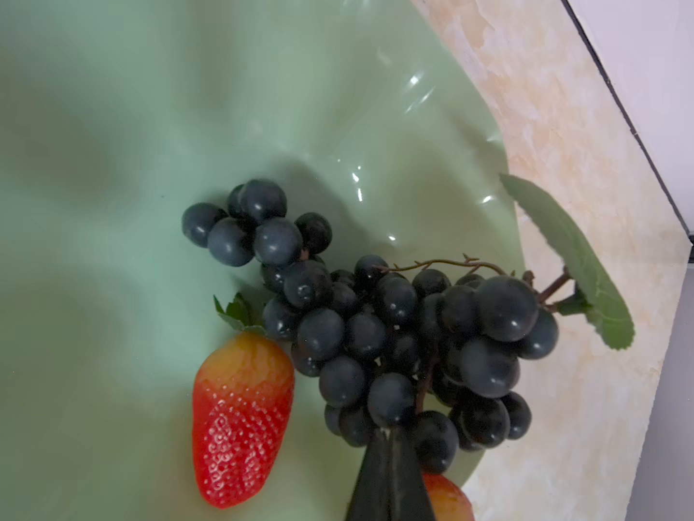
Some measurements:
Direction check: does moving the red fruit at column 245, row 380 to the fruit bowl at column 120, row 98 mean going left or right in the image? left
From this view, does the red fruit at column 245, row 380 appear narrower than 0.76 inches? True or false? false
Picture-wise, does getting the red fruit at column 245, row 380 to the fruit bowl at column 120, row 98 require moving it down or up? up
